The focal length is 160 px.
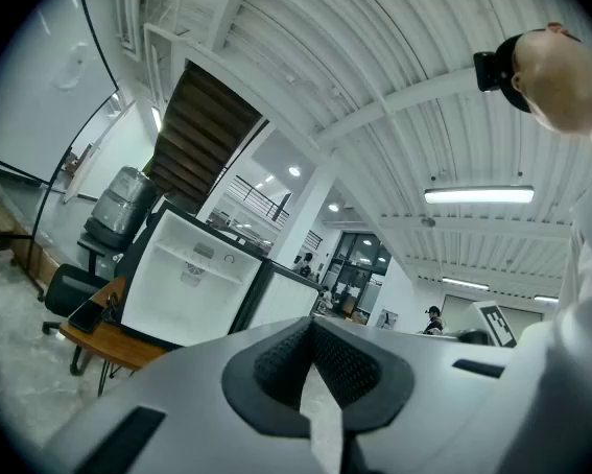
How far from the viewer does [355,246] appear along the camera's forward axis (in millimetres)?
4864

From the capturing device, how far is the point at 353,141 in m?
1.73

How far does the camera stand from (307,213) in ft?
5.89

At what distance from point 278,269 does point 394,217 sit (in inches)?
109.95

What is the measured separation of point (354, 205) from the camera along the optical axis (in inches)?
99.42

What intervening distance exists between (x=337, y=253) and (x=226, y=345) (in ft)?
16.44

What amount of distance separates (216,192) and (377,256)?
15.612 ft

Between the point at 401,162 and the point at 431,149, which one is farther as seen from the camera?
the point at 401,162

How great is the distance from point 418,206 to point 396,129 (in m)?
1.46

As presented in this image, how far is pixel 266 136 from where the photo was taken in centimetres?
176.7

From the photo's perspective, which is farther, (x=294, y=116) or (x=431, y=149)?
(x=294, y=116)

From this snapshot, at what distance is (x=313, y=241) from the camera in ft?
14.56

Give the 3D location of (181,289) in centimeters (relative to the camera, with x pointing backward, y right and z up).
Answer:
(-61.0, -51.9, -22.9)

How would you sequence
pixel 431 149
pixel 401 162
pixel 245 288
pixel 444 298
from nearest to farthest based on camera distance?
1. pixel 245 288
2. pixel 431 149
3. pixel 401 162
4. pixel 444 298

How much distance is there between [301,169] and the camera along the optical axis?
9.041 feet

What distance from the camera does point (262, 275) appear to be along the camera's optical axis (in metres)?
0.57

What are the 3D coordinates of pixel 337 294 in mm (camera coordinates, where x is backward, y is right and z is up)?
(-4607, 1290, -1816)

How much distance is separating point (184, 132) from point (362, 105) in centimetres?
246.5

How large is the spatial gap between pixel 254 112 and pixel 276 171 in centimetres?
135.7

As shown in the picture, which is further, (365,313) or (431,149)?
(365,313)

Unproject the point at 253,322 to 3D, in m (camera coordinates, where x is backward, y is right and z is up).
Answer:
(-0.540, -0.165, -0.317)

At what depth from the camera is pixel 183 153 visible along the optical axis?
2.28 m

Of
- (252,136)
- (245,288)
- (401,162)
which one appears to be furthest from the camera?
(252,136)
